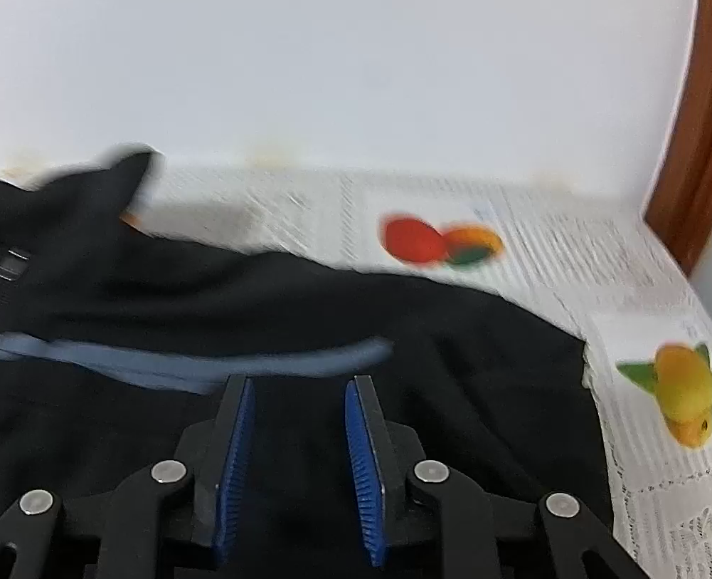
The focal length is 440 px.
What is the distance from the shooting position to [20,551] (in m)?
0.046

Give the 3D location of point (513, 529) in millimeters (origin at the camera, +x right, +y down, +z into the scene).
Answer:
(29, 43, 67)

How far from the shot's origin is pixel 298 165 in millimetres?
341

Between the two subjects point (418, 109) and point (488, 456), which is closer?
point (488, 456)

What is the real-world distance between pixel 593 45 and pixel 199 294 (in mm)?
329

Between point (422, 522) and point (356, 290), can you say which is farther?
point (356, 290)

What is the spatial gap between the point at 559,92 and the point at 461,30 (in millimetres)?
93

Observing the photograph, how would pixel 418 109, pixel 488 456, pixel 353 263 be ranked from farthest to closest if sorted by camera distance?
pixel 418 109
pixel 353 263
pixel 488 456

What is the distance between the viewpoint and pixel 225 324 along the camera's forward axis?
203 mm

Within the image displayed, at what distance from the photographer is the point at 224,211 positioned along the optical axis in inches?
11.86

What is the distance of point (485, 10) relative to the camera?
0.256 m

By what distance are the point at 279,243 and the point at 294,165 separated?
0.310ft

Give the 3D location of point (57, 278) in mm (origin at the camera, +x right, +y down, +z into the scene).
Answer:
(-156, -5, 194)

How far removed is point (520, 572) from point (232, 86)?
32.7 centimetres

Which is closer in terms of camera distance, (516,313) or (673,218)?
(516,313)

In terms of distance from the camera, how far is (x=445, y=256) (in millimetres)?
280

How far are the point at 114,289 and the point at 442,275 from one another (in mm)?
188

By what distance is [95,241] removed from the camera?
0.651ft

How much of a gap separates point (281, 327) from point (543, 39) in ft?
0.897

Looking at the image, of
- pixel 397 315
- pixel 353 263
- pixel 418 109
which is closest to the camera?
pixel 397 315

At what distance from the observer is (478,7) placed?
25.5cm

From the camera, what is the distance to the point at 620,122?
306 millimetres

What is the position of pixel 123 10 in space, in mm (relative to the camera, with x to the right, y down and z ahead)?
(-164, -206, 242)
